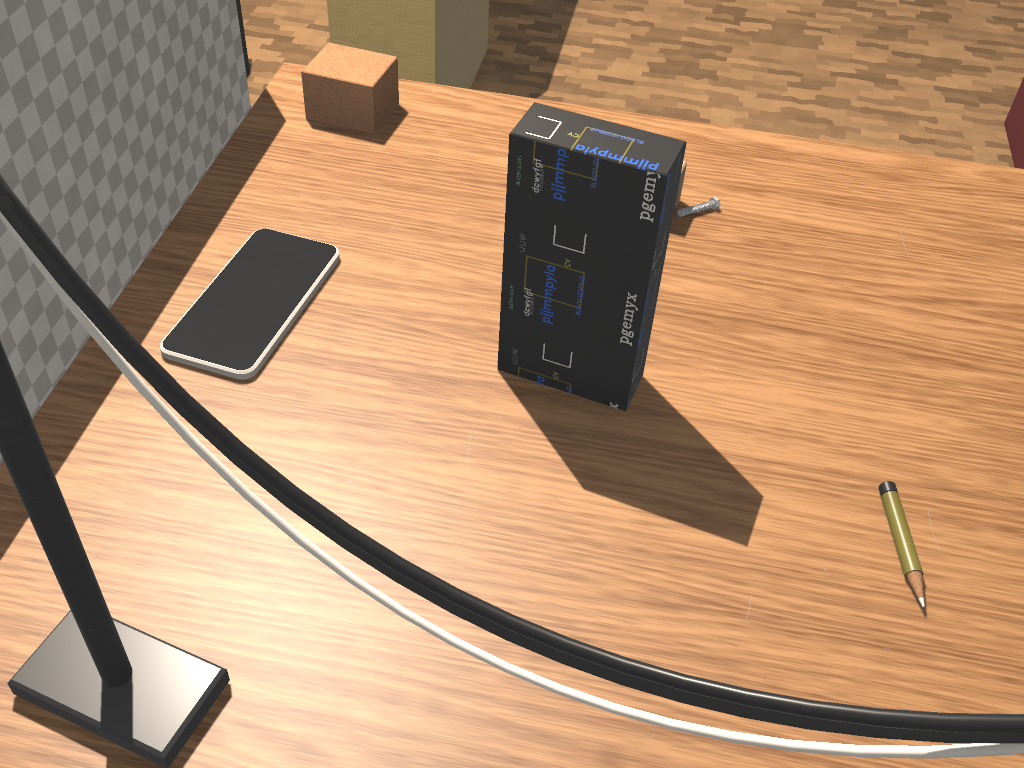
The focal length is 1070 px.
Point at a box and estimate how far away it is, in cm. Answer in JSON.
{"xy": [584, 251], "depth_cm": 63.1}
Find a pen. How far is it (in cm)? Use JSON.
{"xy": [902, 538], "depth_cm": 63.2}
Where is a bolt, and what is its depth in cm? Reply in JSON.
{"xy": [700, 207], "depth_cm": 86.1}
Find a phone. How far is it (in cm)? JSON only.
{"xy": [250, 304], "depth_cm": 75.2}
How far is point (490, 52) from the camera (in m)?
2.51
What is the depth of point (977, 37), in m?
2.67
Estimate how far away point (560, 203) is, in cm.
61.5
